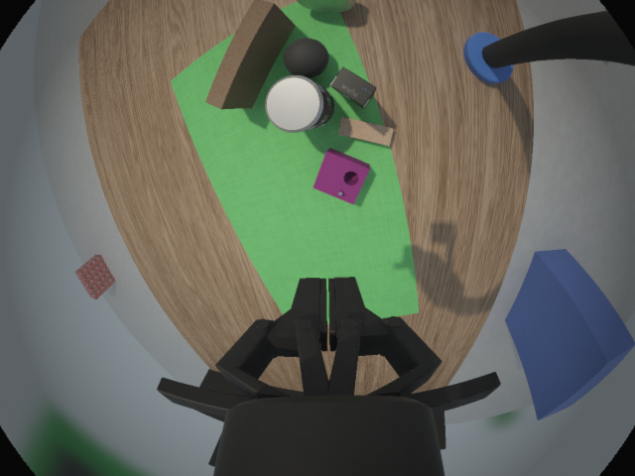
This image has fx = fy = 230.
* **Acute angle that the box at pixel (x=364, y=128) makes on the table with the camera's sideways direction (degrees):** 9
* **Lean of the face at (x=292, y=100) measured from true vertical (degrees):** 90
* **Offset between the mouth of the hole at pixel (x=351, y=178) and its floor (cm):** 3.1
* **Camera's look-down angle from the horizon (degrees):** 57
